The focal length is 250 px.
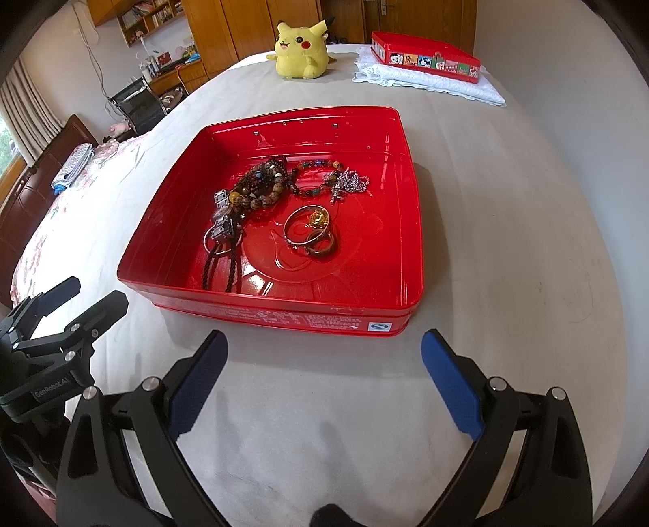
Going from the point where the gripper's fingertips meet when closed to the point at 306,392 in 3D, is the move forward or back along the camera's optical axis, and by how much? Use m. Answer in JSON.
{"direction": "forward", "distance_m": 0.042}

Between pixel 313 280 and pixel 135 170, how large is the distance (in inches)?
18.62

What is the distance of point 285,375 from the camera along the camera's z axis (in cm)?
17.9

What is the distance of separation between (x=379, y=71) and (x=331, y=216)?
1.326 ft

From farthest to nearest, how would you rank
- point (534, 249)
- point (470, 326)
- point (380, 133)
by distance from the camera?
point (380, 133)
point (534, 249)
point (470, 326)

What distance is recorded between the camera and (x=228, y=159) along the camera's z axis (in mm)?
313

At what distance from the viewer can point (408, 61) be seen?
0.392 meters

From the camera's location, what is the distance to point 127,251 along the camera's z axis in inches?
7.03

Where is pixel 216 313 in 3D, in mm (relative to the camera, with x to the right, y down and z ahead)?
(-86, 37, 181)

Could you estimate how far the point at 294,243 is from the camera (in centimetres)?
22.5

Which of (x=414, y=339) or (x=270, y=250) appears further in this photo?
(x=270, y=250)

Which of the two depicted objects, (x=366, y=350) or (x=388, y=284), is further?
(x=388, y=284)

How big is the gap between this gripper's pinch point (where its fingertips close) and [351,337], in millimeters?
65

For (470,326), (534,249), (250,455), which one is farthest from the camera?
(534,249)

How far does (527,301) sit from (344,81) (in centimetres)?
53.2

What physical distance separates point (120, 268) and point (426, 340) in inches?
9.63

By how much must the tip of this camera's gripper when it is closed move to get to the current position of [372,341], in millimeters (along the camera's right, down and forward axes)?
(36, 22, 55)

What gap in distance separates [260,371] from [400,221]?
18.6 centimetres

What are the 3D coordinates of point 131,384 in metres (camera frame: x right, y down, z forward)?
(-0.204, 0.125, 0.180)

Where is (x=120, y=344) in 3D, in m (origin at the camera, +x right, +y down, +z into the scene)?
(-0.235, 0.090, 0.203)

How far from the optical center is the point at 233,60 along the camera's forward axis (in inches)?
58.15

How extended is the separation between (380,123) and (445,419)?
299mm

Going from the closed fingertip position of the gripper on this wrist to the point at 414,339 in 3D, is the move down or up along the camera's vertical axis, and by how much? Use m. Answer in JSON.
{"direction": "down", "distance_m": 0.021}

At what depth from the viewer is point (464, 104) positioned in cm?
36.7

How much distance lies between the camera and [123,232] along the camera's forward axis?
0.290 metres

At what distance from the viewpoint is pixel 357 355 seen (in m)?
0.181

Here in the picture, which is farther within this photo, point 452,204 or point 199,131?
point 199,131
